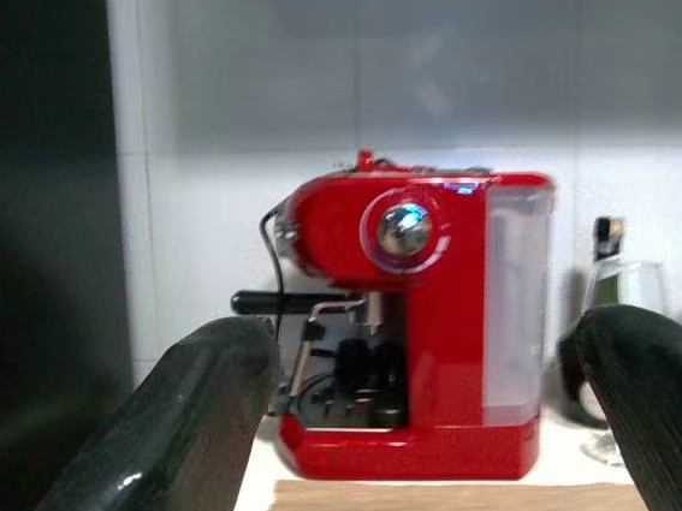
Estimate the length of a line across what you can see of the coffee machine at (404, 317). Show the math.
True size ≈ 32.1 cm
Edges: (234, 307), (543, 326)
Size in pixels = √((543 - 234)² + (326 - 307)²) = 310 px
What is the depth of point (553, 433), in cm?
55.6
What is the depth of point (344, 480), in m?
0.453
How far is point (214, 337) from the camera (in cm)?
8.1
